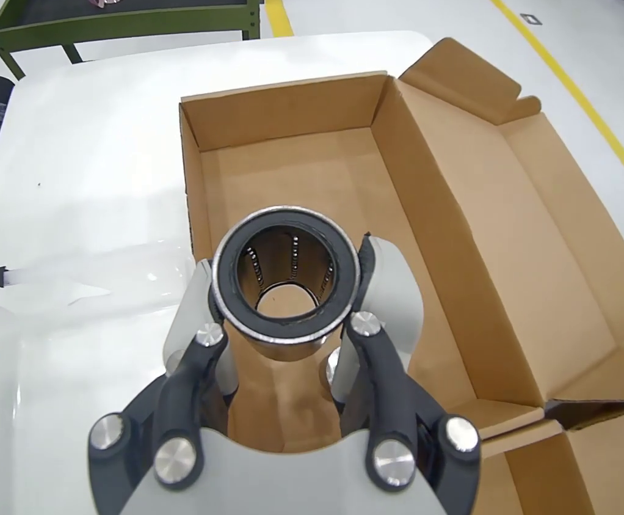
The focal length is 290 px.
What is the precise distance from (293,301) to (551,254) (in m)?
0.262

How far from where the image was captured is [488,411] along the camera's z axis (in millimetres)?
203

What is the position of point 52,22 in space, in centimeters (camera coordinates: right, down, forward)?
(-59.8, -54.5, 58.6)

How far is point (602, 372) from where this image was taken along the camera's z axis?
8.51 inches

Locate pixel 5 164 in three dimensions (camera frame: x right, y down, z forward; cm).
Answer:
(-35.3, -10.8, 29.7)

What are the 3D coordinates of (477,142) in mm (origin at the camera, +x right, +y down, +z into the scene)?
(178, -124, 314)

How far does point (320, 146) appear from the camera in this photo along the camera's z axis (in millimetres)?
326

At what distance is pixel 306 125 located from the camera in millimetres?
318

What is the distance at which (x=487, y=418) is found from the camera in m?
0.190

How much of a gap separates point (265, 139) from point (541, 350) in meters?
0.315

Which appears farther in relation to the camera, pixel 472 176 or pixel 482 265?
pixel 472 176

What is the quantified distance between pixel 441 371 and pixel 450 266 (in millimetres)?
89

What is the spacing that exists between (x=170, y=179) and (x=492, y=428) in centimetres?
35.0

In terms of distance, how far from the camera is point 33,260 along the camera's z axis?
0.856ft

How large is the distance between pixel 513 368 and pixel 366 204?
0.187 meters

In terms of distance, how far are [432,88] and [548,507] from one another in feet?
1.224

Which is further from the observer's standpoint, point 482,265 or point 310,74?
point 310,74

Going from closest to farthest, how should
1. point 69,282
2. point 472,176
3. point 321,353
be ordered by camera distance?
point 69,282
point 321,353
point 472,176

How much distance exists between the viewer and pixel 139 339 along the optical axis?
243mm

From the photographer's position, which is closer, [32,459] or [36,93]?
[32,459]

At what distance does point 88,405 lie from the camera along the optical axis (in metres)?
0.220

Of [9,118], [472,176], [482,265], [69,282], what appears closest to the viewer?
[69,282]

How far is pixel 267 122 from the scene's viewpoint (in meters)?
0.301
